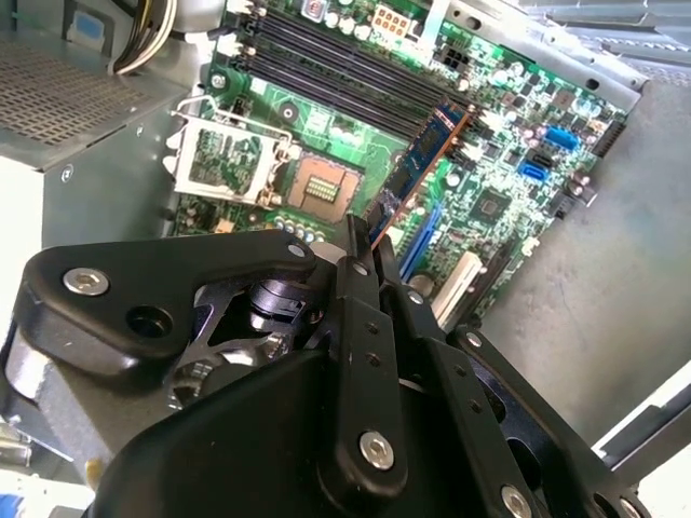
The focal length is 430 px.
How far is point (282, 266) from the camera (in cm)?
10.7
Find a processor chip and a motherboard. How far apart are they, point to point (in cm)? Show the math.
Processor chip: at (325, 183), depth ≈ 28.1 cm
Motherboard: at (322, 91), depth ≈ 24.8 cm
Offset in the image plane ≈ 4.9 cm
Depth offset = 28.1 - 24.8 = 3.3 cm
Total distance = √(offset in the image plane² + depth offset²) = √(4.9² + 3.3²) = 5.9 cm
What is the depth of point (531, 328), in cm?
28.9
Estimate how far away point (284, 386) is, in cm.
7.4
